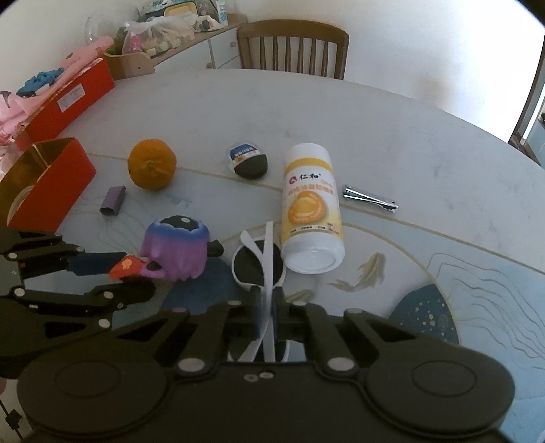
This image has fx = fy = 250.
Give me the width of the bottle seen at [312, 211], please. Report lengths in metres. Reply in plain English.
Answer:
The width of the bottle seen at [312, 211] is 0.041 metres.
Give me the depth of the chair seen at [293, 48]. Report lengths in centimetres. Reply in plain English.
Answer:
Relative to the camera, the chair seen at [293, 48] sits at a depth of 82.7 centimetres.
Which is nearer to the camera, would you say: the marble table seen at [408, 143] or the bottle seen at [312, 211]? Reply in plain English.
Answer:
Between the marble table seen at [408, 143] and the bottle seen at [312, 211], the one more in the foreground is the bottle.
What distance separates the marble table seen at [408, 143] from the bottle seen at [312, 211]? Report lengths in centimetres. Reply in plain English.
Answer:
From the marble table seen at [408, 143] to the bottle seen at [312, 211] it is 21.3 centimetres.
